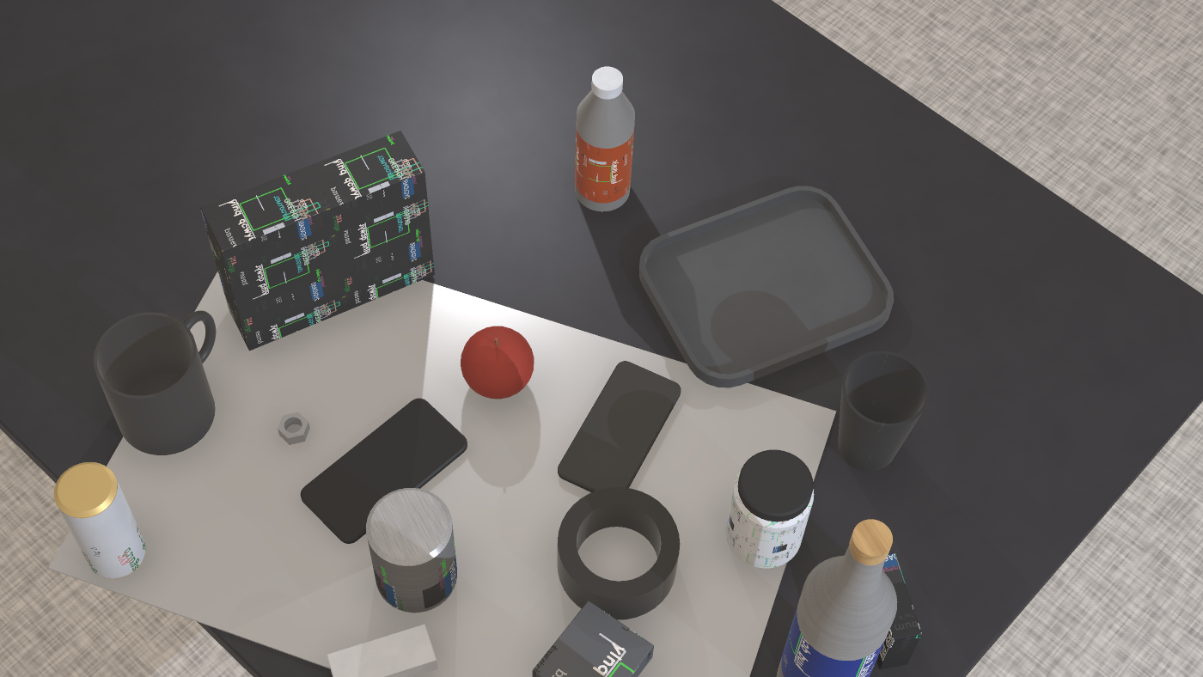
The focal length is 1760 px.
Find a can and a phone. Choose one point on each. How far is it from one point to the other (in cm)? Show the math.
Can: at (412, 549), depth: about 149.7 cm
Phone: at (619, 429), depth: about 168.0 cm
Offset across the image: about 20.1 cm
Depth offset = 168.0 - 149.7 = 18.3 cm
Distance = sqrt(offset across the image^2 + depth offset^2) = sqrt(20.1^2 + 18.3^2) = 27.2 cm
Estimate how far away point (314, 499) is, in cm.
163.2
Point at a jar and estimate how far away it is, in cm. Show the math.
Pixel: (769, 509)
Opposite edges: (731, 497), (807, 519)
Apparent size = sqrt((807 - 731)^2 + (519 - 497)^2) = 79 px
Real size: about 6.9 cm
Depth = focal length * real size / apparent size = 1760 * 6.9 / 79 = 153.7 cm
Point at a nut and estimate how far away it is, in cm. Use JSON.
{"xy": [290, 421], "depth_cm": 167.6}
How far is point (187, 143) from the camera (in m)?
1.86
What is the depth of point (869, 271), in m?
1.79
